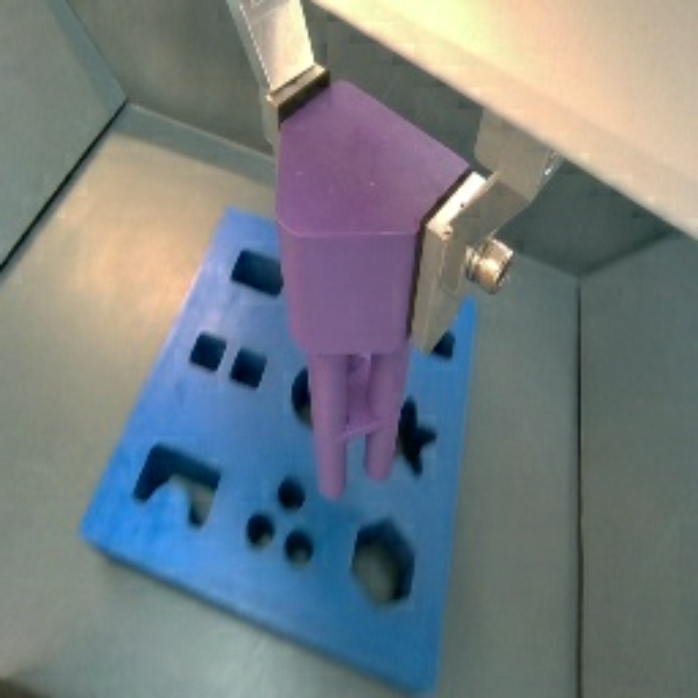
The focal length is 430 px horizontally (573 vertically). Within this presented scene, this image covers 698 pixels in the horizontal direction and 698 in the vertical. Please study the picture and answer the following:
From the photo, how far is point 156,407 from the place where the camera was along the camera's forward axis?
29.8 centimetres

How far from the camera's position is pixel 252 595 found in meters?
0.257

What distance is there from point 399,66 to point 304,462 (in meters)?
0.284

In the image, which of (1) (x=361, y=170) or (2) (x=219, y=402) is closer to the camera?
(1) (x=361, y=170)

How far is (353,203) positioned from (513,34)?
0.049 meters

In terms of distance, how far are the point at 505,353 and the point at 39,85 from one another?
1.659 ft

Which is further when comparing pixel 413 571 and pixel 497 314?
pixel 497 314

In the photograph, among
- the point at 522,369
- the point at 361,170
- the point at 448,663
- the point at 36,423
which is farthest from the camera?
the point at 522,369

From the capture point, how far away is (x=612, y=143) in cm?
6.5

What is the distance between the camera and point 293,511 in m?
0.304

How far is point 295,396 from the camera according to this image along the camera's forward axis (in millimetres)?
332

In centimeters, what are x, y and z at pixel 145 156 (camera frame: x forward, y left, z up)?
(46.4, 21.5, 15.8)

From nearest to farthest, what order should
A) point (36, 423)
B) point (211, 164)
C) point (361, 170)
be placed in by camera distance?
1. point (361, 170)
2. point (36, 423)
3. point (211, 164)

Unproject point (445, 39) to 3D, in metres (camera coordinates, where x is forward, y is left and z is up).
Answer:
(0.076, -0.019, 0.042)

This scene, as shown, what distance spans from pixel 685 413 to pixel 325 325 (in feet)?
1.035

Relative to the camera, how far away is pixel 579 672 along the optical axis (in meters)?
0.304

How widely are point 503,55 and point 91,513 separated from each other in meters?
0.291

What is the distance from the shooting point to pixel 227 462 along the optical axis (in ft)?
0.944

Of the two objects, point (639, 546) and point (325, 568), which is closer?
point (325, 568)

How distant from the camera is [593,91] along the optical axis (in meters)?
0.065

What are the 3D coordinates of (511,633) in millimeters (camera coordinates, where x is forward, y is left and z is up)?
(309, -124, -157)

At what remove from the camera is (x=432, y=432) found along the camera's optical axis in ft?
1.034

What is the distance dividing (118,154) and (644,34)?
0.509 meters
